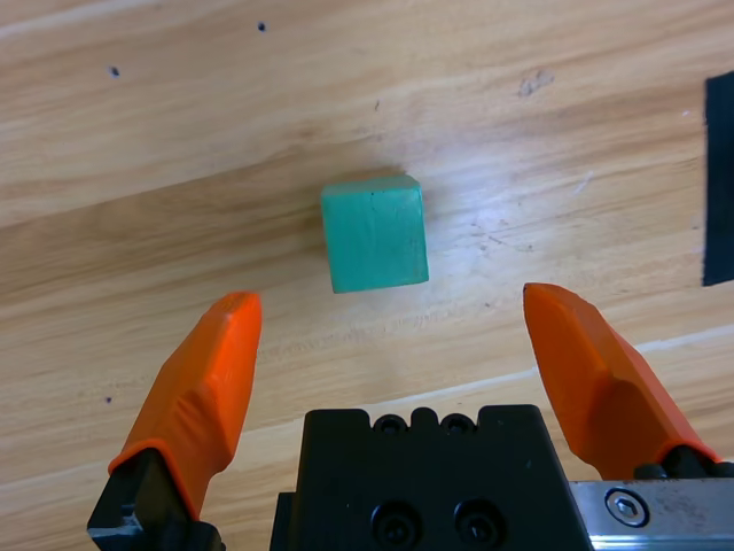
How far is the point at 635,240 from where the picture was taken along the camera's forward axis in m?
0.23

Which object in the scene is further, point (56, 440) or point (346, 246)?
point (56, 440)

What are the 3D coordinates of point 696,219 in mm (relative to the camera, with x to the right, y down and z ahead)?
(166, -30, 224)

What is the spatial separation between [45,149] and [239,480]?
0.20 metres

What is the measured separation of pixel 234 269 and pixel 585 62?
0.621 feet

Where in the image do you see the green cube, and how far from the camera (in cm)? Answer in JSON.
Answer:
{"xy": [374, 233], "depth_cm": 17.9}

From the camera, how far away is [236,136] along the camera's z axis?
20.5cm

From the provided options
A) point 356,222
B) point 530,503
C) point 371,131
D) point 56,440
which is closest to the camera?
point 530,503

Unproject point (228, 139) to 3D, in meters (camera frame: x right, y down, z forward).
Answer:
(-0.063, -0.064, 0.206)

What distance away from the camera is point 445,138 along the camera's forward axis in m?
0.21

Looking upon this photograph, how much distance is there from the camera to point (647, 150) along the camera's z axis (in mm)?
213

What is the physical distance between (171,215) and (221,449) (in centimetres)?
14.6

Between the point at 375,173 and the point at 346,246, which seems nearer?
the point at 346,246

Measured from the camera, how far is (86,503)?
10.62 inches

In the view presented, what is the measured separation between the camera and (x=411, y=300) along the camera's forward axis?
0.766 feet

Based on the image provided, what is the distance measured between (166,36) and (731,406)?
35.5cm

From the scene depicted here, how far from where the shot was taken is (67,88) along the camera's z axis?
19.7cm

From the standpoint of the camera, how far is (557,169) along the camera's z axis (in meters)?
0.21

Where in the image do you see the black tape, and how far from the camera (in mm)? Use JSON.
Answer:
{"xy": [720, 178], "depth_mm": 218}
